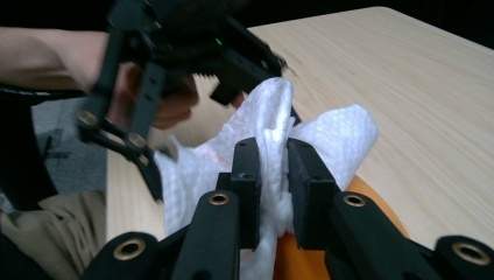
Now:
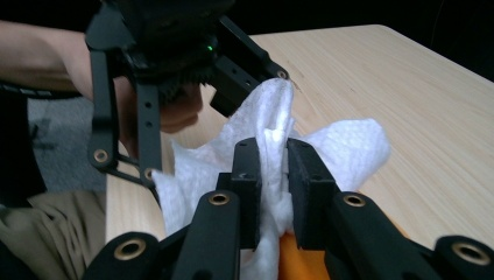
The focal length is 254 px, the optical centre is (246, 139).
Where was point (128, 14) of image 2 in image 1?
moved
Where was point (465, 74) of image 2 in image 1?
[473, 48]
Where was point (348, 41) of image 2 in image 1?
[348, 25]
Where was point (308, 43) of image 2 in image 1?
[306, 31]
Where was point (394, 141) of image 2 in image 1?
[398, 121]
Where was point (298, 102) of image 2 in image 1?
[297, 88]
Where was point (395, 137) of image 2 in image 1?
[399, 116]
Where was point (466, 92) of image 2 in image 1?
[475, 66]
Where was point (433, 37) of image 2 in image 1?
[442, 18]
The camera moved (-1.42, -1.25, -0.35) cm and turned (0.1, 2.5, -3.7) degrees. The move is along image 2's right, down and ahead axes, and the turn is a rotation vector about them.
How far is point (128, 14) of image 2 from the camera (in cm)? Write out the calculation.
Match in image 1: it moved, so can't triangulate
Depth by eye ≈ 11.9 cm
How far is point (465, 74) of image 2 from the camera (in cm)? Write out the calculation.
Match in image 1: (473, 48)
Lens distortion: small
Corrected for the turn = (473, 48) rotated by (-0.1, -2.5, 3.7) degrees = (459, 66)
Shift in y = 66 − 74 = -8 px, too small to triangulate
Depth by eye ≈ 44.6 cm
